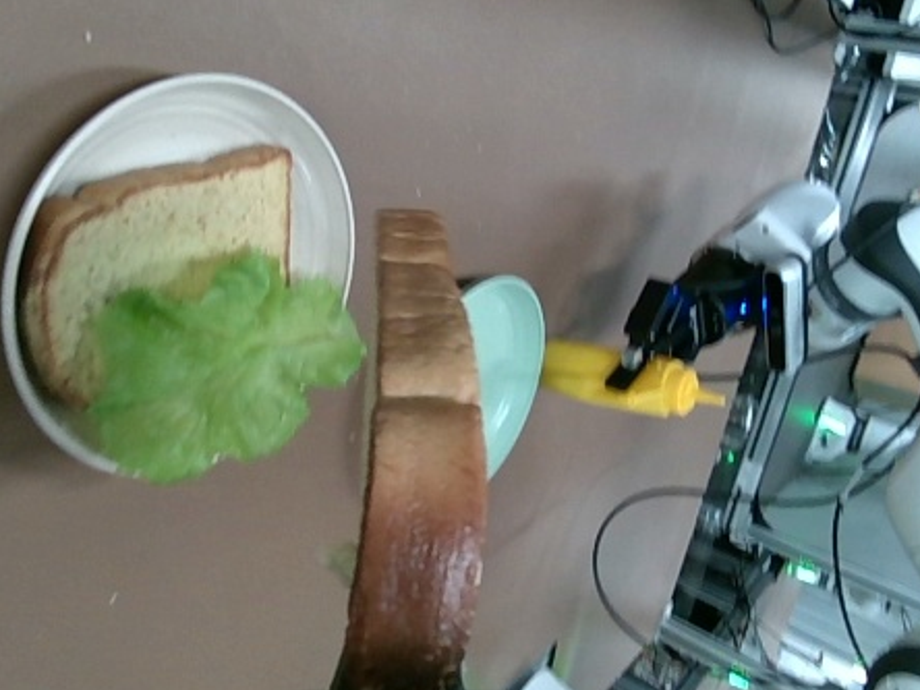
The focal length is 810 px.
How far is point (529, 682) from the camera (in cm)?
108.8
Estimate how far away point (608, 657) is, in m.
1.452
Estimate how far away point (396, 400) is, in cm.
13.0
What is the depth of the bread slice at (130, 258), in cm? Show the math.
Real size ≈ 15.6 cm
Opposite edges: (25, 330), (287, 152)
Size in pixels = sqrt((287 - 25)^2 + (330 - 152)^2) = 317 px
Distance = focal length * real size / size in pixels = 810 * 15.6 / 317 = 39.9 cm
